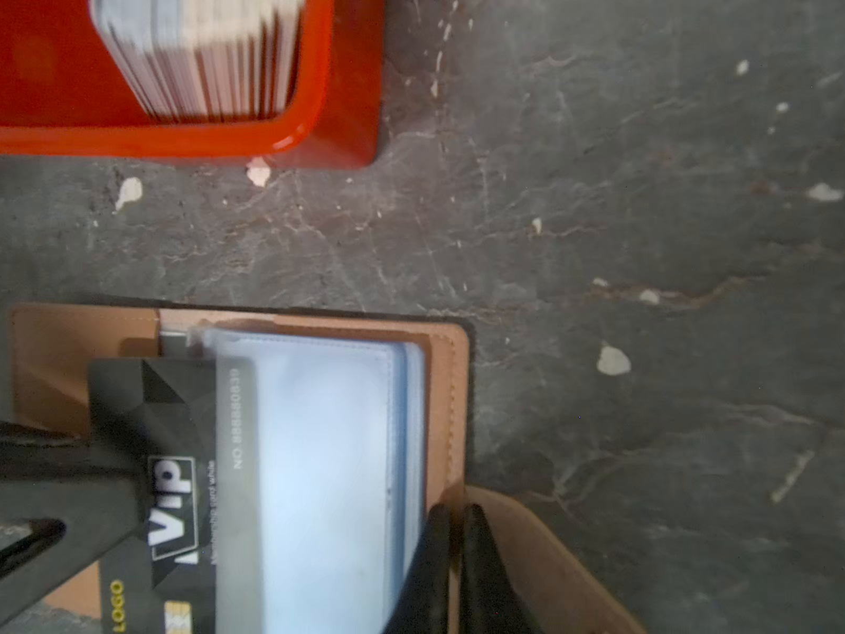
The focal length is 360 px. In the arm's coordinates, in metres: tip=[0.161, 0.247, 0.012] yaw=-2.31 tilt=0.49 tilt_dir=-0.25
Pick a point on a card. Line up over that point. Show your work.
Card: pixel (154, 418)
Going straight down, the gripper lands at: (459, 509)
Error right in the picture ≈ -0.088 m
Error up in the picture ≈ 0.022 m
Picture right, in the arm's axes = (cos(yaw), sin(yaw)) = (cos(-2.31), sin(-2.31)) = (-0.674, -0.739)
Picture up, in the arm's axes = (-sin(yaw), cos(yaw)) = (0.739, -0.674)
Move = error right * picture right + error up * picture up = -0.088 * (-0.674, -0.739) + 0.022 * (0.739, -0.674) = (0.076, 0.050) m
Goal = tip + move = (0.161, 0.247) + (0.076, 0.050) = (0.237, 0.297) m
Length of the move = sqrt(0.076^2 + 0.050^2) = 0.091 m
Lined up already (within 0.02 m)? 0.091 >= 0.02, so no
